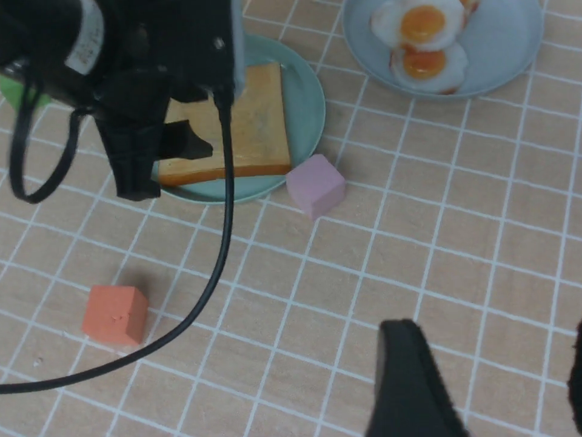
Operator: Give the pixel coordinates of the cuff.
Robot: I'd need a view that shows the cuff, and this one doesn't.
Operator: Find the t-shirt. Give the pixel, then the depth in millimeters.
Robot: I don't see the t-shirt anywhere in the frame.
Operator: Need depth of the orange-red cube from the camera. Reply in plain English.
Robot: The depth is 405mm.
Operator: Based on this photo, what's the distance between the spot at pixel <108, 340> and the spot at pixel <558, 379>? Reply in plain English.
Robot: About 332mm, straight-line.
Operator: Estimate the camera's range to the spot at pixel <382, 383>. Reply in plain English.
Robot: Approximately 93mm.
